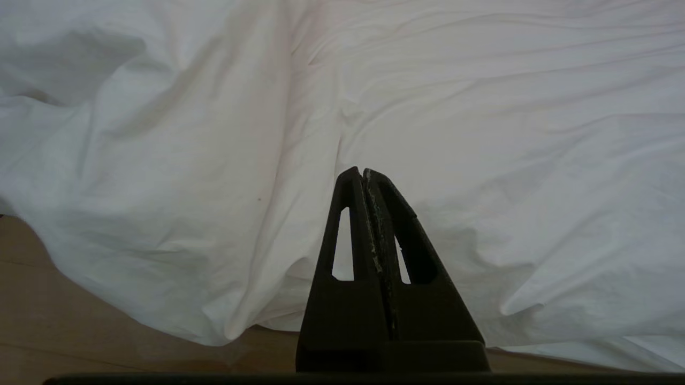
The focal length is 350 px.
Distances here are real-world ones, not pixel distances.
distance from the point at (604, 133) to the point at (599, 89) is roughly 2.8 inches
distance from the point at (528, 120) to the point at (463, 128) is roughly 2.7 inches
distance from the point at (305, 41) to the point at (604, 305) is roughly 16.4 inches
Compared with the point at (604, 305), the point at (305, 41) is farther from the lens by 4.9 inches.
